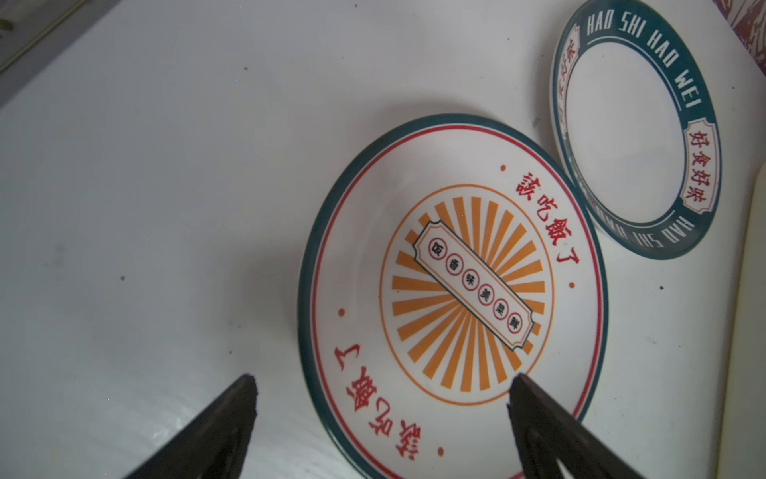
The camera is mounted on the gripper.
Operator: Forward distance along the gripper's axis, fingertips to the plate at (x=453, y=286)? Tell me briefly.
Robot: 5.7 centimetres or so.
Operator: Sideways distance, fingertips to the plate at (x=453, y=286)? Tell me briefly.
Robot: Close to 4.1 centimetres to the right.
